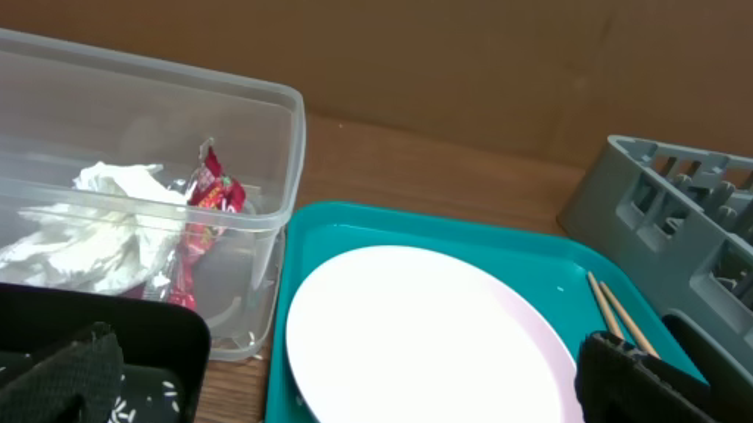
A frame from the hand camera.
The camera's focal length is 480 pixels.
Please say distance from gripper finger tip until the plate at column 433, row 363. I need it in centimetres. A rough figure will do. Reply in plain English. The Euclidean distance from the gripper fingertips to the plate at column 433, row 363 is 23 cm.
After going 10 cm forward, am I still short of the pegged grey plastic rack at column 697, row 216? Write 1 for yes and 0 for no. 1
Would a move to the left bring the gripper in line with the pegged grey plastic rack at column 697, row 216? Write 1 for yes and 0 for no. 0
